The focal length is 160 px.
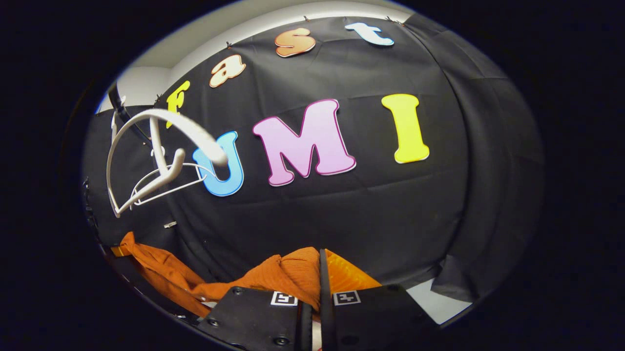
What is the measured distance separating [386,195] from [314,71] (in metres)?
0.62

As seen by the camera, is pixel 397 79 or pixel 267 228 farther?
pixel 267 228

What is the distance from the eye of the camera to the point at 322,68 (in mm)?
472

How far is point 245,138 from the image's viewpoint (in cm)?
57.3

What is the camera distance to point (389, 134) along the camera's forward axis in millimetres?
477

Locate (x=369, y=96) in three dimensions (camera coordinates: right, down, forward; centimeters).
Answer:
(20.5, -34.2, 46.4)

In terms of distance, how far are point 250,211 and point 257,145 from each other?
330 millimetres

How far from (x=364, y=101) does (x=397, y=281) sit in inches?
42.93

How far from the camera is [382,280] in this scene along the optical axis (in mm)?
638

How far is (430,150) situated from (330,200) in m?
0.45

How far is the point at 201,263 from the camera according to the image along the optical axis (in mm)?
748

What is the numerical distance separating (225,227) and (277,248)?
307mm

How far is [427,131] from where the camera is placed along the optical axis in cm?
44.3

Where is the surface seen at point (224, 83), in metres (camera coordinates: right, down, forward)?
(-0.438, -0.540, 0.529)

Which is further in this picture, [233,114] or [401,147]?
[233,114]

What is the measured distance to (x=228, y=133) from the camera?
22.75 inches

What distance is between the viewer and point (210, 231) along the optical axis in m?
0.73

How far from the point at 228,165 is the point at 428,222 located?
0.93 metres

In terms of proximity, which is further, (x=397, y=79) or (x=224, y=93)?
(x=224, y=93)

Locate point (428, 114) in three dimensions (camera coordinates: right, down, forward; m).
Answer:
(0.446, -0.287, 0.429)

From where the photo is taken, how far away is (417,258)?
573mm
